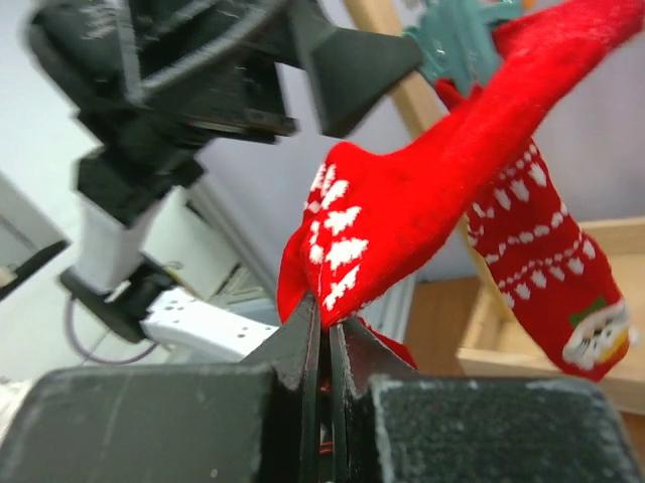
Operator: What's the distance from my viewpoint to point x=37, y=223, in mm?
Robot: 2309 mm.
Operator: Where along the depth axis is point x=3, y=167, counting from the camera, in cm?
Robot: 212.0 cm.
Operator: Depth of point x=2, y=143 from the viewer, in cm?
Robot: 211.9 cm.
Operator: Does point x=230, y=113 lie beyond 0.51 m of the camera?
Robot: No.
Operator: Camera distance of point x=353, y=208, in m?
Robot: 0.126 m.
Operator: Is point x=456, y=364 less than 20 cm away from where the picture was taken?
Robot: No.
